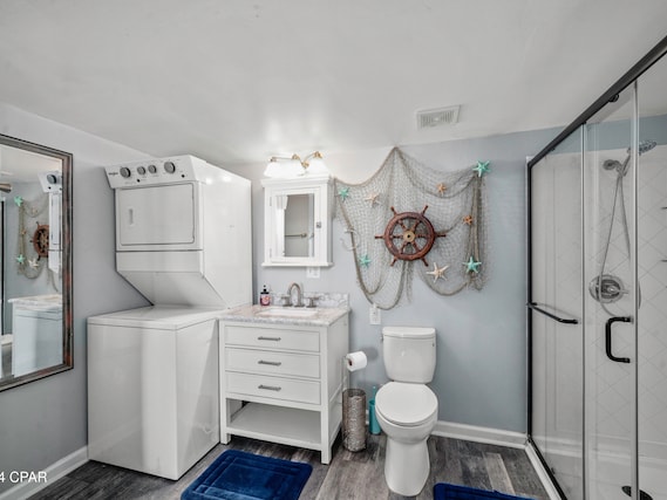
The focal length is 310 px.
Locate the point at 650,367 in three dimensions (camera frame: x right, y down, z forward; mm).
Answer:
(1315, 487, 1269)

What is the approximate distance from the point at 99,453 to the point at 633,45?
362 centimetres

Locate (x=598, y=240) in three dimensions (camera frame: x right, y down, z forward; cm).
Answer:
(124, -4, 144)

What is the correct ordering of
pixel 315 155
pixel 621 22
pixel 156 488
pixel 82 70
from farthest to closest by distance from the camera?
pixel 315 155 > pixel 156 488 > pixel 82 70 > pixel 621 22

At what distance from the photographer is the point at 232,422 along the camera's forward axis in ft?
7.61

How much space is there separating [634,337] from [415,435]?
110 cm

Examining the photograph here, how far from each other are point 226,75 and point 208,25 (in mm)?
331

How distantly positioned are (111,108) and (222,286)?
1.30 metres

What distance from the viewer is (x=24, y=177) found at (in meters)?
1.80

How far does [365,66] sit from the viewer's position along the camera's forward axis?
1437 millimetres

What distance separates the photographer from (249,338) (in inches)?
85.8

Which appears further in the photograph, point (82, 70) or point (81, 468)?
point (81, 468)

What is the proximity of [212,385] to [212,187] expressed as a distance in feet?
4.64

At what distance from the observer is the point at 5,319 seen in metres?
1.71

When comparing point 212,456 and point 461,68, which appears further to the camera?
point 212,456

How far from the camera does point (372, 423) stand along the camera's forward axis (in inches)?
92.3

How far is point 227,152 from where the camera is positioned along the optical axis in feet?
8.50

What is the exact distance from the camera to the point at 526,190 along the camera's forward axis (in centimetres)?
219

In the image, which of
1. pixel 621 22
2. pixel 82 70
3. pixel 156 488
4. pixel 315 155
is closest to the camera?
pixel 621 22

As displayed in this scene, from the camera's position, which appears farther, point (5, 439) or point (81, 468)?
point (81, 468)

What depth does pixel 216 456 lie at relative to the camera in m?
2.11

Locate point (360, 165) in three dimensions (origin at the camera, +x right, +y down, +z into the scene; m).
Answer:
(0.23, -0.70, 2.57)

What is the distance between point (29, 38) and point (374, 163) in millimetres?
2016
